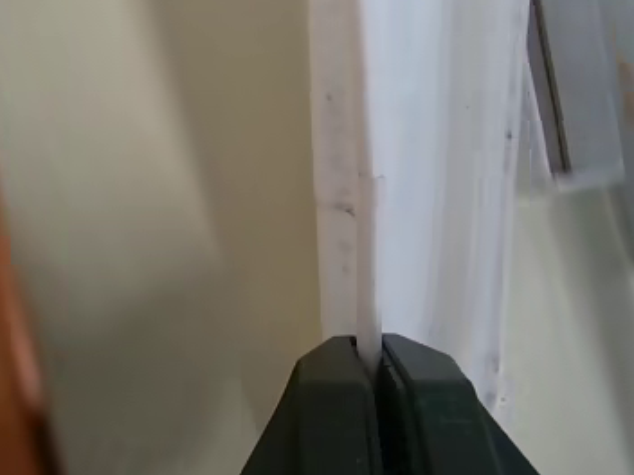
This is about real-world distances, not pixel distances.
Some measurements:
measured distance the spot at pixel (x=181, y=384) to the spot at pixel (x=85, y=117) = 4.1 cm
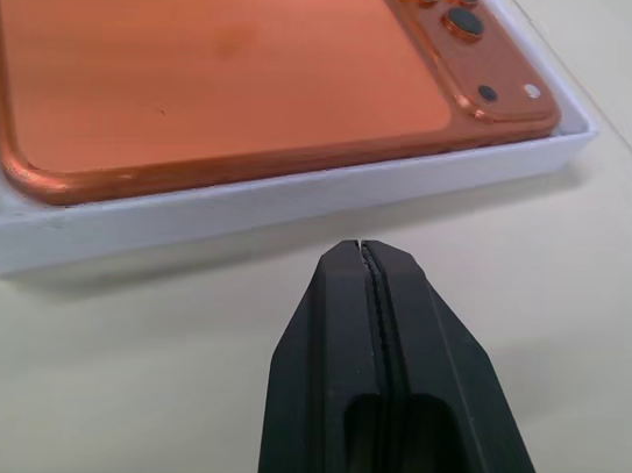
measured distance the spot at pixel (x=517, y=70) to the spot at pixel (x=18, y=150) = 16.2 cm
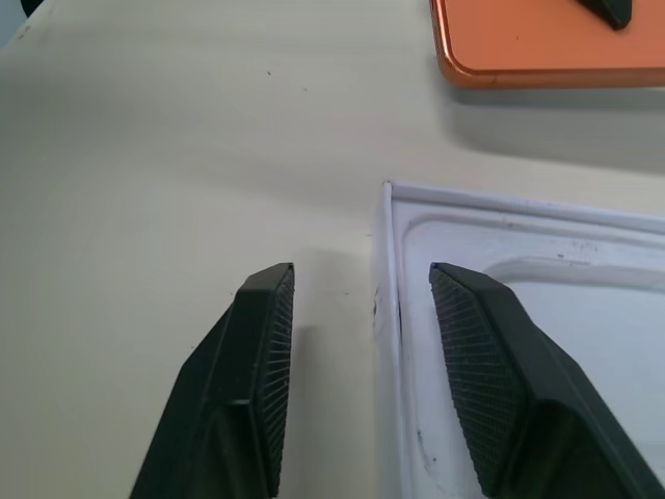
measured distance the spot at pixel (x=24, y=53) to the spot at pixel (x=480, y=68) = 19.8 cm
